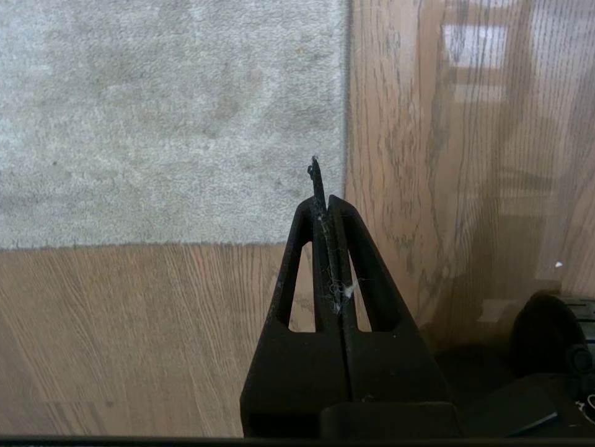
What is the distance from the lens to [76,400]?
0.647m

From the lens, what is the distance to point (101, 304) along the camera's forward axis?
0.564m

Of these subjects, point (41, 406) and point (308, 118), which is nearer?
point (308, 118)

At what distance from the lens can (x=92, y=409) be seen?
0.654 metres

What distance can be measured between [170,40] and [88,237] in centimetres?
26.6

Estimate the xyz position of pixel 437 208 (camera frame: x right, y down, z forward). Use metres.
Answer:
(0.171, -0.018, 0.495)

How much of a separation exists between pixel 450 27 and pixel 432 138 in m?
0.114

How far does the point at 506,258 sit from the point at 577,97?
0.204 m

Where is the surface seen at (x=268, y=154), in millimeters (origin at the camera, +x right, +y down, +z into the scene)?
(-33, -77, 452)

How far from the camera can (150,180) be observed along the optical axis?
47.3 cm

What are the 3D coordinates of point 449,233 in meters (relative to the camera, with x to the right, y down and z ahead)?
(0.191, 0.012, 0.508)

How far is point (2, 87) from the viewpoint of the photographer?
0.435 meters

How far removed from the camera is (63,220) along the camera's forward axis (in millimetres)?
501

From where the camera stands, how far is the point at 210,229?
48.9 centimetres

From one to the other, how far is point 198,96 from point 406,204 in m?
0.272

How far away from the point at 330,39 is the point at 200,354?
46.2 cm

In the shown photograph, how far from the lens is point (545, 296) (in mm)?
516

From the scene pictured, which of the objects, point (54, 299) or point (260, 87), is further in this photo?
point (54, 299)

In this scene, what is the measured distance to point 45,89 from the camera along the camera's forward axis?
1.426 ft

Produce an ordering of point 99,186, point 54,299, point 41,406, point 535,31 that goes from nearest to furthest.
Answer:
point 535,31, point 99,186, point 54,299, point 41,406

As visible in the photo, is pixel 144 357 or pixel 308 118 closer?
pixel 308 118

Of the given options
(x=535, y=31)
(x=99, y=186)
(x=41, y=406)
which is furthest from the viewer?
(x=41, y=406)

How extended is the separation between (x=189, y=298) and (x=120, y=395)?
0.237 m
